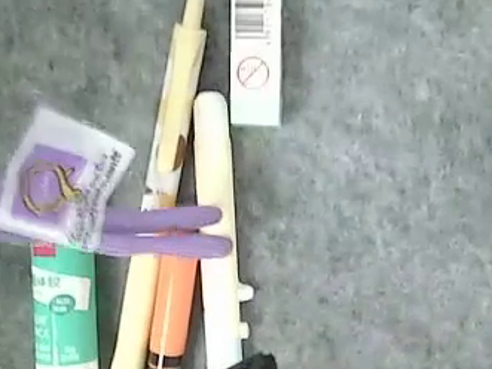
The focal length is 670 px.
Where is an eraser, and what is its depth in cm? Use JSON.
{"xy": [256, 21], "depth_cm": 21.2}
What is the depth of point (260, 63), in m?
0.21
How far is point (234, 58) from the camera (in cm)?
21.3
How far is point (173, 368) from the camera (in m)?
0.23
